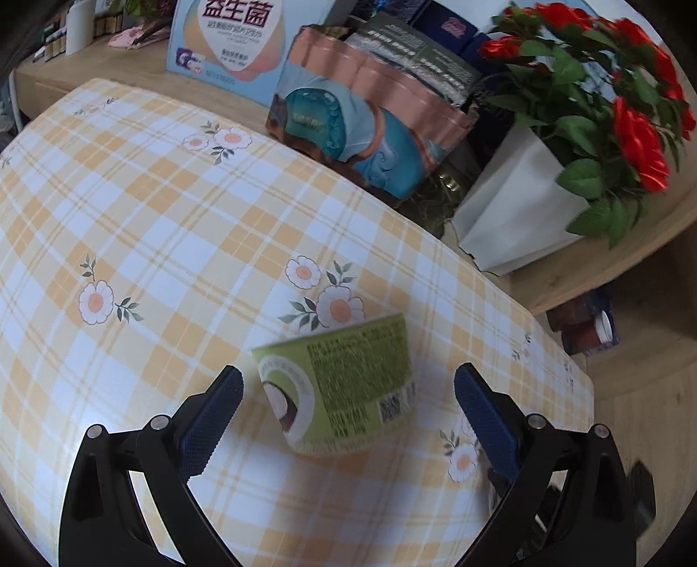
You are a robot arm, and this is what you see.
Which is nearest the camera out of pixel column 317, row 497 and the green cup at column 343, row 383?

green cup at column 343, row 383

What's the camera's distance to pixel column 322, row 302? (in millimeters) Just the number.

191

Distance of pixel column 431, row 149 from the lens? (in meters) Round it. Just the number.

0.22

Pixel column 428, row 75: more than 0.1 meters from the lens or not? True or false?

True.

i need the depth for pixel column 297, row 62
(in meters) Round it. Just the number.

0.19

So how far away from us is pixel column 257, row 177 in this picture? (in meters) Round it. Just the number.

0.21

